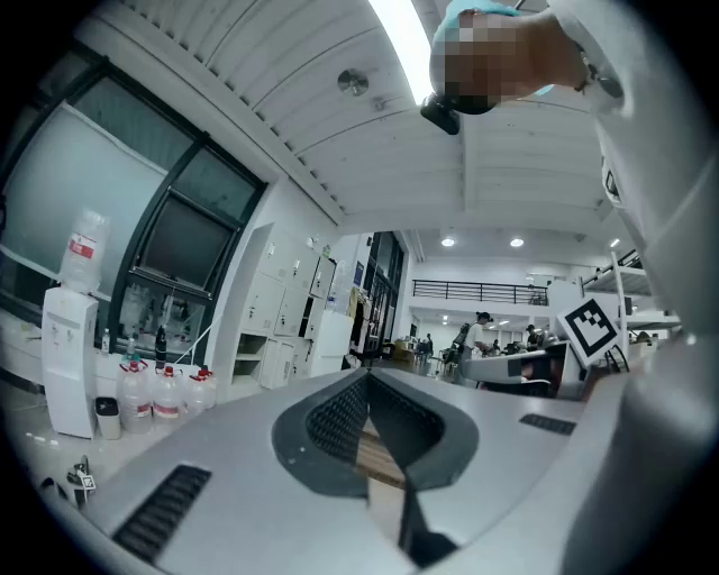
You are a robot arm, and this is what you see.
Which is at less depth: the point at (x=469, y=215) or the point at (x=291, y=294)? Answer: point at (x=291, y=294)
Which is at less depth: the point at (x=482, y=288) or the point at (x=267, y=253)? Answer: point at (x=267, y=253)
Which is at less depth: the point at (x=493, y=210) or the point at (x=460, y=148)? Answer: point at (x=460, y=148)
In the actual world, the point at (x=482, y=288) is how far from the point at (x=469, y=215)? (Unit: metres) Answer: 5.08
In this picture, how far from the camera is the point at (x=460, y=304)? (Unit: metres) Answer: 5.77
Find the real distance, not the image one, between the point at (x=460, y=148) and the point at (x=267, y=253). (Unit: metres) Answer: 2.01
